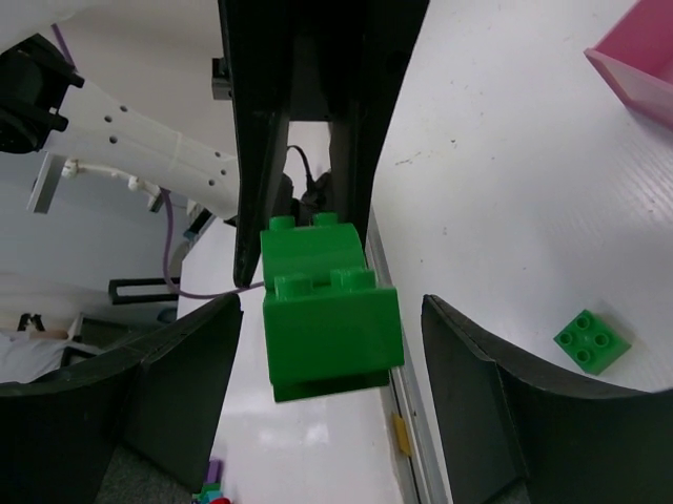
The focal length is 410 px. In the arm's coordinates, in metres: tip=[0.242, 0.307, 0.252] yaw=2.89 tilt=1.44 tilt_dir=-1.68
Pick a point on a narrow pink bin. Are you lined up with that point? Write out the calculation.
Narrow pink bin: pixel (648, 84)
Where the gripper would land, going straight down: (588, 385)
Error right in the picture ≈ 0.104 m
Error up in the picture ≈ 0.151 m
Picture right, in the arm's axes = (cos(yaw), sin(yaw)) = (cos(2.89), sin(2.89)) = (-0.969, 0.249)
Picture up, in the arm's axes = (-sin(yaw), cos(yaw)) = (-0.249, -0.969)
Move = error right × picture right + error up × picture up = 0.104 × (-0.969, 0.249) + 0.151 × (-0.249, -0.969) = (-0.138, -0.120) m
Goal = tip + move = (0.242, 0.307) + (-0.138, -0.120) = (0.104, 0.187) m
Length of the move = √((-0.138)² + (-0.120)²) = 0.183 m
Lined up (within 0.02 m)? 0.183 ≥ 0.02, so no
